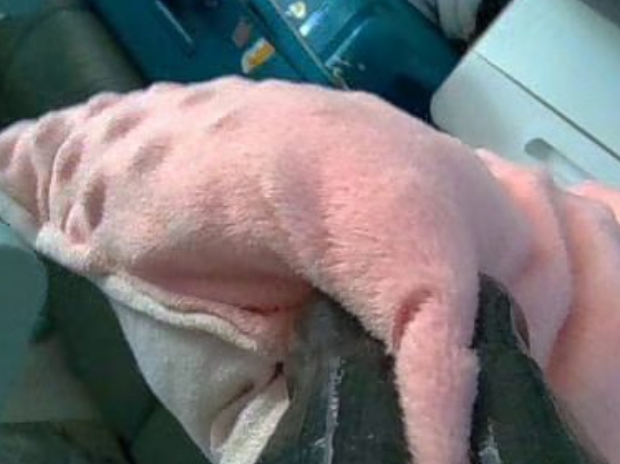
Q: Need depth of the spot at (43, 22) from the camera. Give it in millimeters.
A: 922 millimeters
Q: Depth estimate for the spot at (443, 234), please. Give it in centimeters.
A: 7.9 centimeters
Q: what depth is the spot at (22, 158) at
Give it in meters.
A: 0.181 meters
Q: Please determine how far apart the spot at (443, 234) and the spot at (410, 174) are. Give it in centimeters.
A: 1.1 centimeters
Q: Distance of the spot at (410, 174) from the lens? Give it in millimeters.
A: 87 millimeters
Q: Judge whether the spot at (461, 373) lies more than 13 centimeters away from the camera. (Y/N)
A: N
